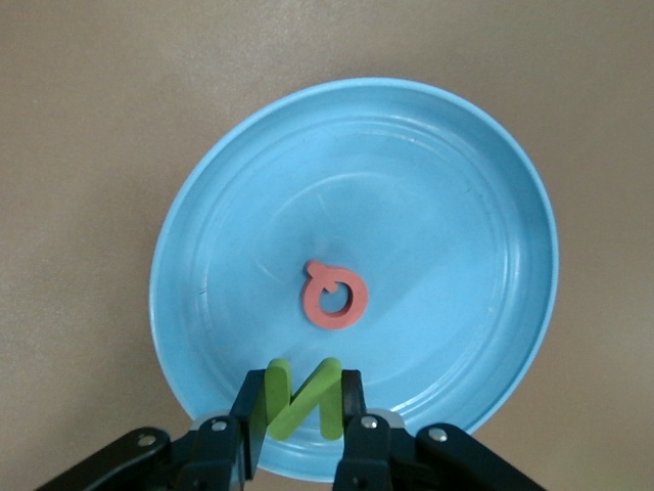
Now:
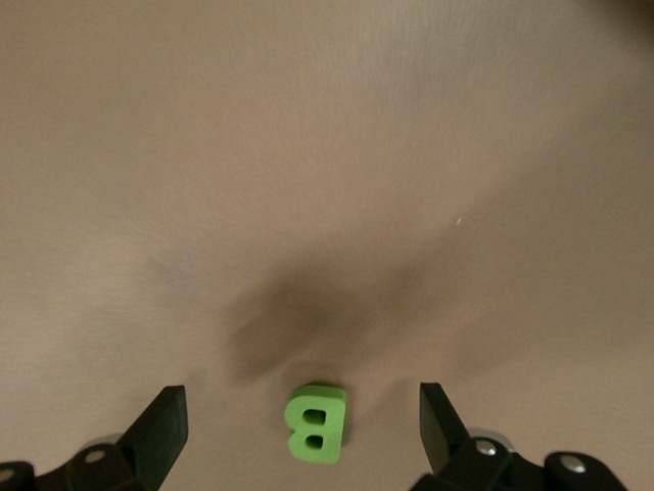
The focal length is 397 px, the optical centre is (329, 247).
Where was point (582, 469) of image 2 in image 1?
on the gripper
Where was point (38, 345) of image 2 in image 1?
out of view
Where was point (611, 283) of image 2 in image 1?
out of view
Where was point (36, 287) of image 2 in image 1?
out of view
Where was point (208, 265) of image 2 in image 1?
out of view
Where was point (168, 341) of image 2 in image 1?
out of view
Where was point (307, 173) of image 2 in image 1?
out of view
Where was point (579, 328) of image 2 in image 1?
out of view
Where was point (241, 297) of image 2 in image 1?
out of view
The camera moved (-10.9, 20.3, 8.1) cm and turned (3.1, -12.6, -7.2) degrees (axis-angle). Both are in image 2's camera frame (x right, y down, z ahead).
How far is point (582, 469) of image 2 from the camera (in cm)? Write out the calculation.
In image 1: it moves with the camera, so can't triangulate
Depth ≈ 9.2 cm
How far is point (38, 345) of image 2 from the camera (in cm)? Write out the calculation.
In image 1: out of view, so can't triangulate
Depth ≈ 17.2 cm
